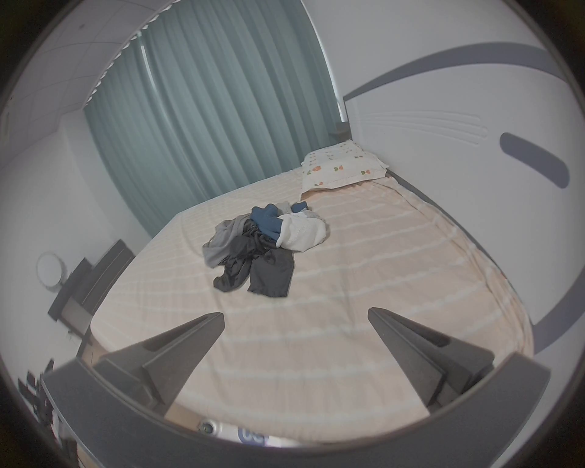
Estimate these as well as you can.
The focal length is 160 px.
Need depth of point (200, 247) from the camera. The photo places point (200, 247) at a depth of 71.5 cm.
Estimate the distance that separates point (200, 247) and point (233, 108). The distance from point (200, 247) to point (233, 108) is 137.3 cm.
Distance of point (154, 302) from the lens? Point (154, 302) has a depth from the camera of 49.7 cm.
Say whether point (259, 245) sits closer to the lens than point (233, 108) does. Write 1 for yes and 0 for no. 1
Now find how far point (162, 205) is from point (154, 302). The 3D distance between point (154, 302) and point (162, 205) comes to 204.2 cm.
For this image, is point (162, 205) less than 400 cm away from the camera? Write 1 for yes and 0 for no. 1
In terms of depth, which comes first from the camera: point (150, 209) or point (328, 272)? Comparing point (150, 209) and point (328, 272), the smaller distance from the camera belongs to point (328, 272).
